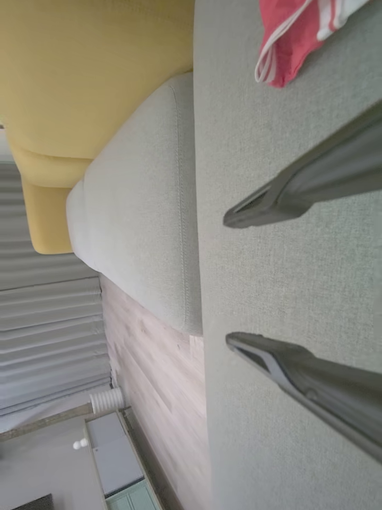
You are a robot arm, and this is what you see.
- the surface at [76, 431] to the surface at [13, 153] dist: 285.2cm.
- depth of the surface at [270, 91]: 25.1cm.
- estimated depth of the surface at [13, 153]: 155.7cm.
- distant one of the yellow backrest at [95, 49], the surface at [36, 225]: The surface at [36, 225].
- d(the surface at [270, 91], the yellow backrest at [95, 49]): 42.8cm.
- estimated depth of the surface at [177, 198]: 54.3cm.
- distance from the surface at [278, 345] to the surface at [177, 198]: 48.5cm.
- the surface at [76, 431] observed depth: 281.3cm.
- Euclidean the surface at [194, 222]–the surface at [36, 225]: 239.6cm.
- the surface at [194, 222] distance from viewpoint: 54.5cm.
